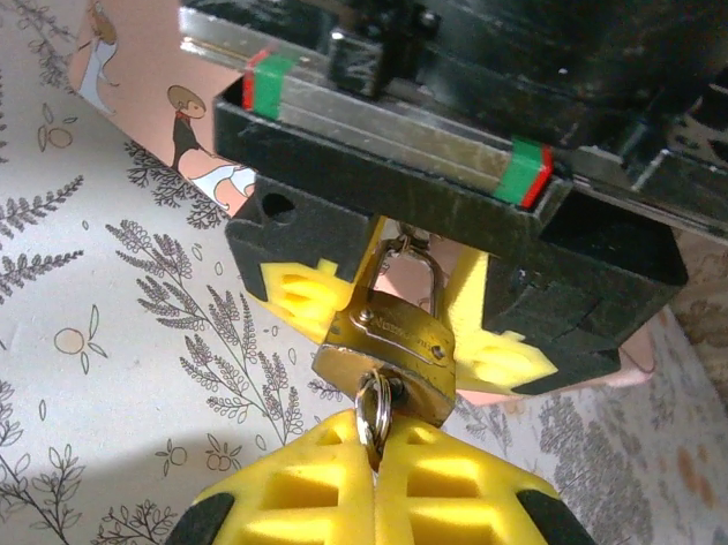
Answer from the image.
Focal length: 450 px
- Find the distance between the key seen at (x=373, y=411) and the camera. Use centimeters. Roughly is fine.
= 8
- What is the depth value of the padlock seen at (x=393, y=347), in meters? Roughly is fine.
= 0.09
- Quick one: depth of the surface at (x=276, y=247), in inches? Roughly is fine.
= 3
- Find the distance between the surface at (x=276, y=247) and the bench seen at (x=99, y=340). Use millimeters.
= 104
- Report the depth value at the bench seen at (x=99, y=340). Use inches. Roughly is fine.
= 6
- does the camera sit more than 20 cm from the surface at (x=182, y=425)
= Nope.
